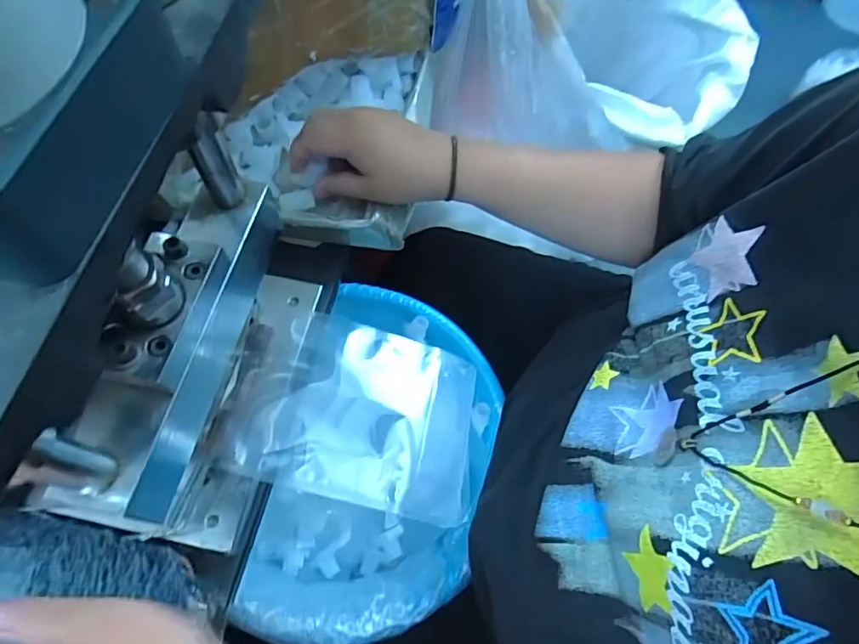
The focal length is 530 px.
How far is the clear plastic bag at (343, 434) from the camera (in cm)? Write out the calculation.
Opposite edges: (212, 442), (466, 508)
Real span ≈ 19.0 cm
Span in the image = √((466 − 212)² + (508 − 442)²) = 262 px
Distance = focal length × real span ÷ span in the image = 530 × 19.0 ÷ 262 = 38.4 cm
